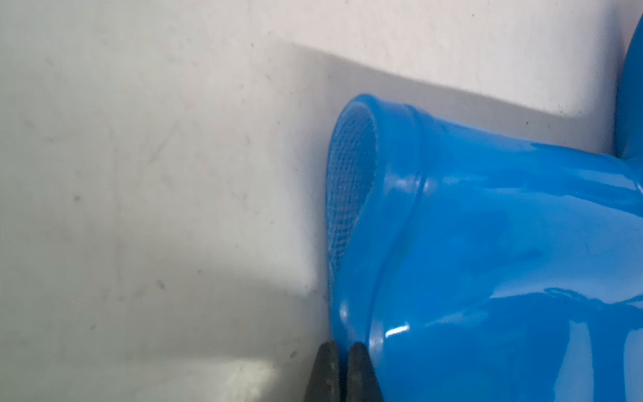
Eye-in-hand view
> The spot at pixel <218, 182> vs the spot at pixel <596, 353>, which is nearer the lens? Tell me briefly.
The spot at pixel <218, 182>, by the look of it.
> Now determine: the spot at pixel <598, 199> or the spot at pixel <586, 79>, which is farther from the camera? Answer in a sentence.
The spot at pixel <586, 79> lies farther out.
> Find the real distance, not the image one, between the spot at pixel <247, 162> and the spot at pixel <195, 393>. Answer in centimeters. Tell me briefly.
4.8 cm
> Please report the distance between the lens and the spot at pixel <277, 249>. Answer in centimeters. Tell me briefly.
About 9.1 cm.
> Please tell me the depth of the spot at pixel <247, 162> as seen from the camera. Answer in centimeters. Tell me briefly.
Close to 8.3 cm.
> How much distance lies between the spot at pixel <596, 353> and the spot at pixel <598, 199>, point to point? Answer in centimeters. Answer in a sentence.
That's roughly 6.0 cm.
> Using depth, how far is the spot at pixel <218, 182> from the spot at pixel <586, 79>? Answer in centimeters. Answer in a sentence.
It's about 22.0 cm.
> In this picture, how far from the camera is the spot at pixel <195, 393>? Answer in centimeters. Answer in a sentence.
I'd estimate 8.3 cm.
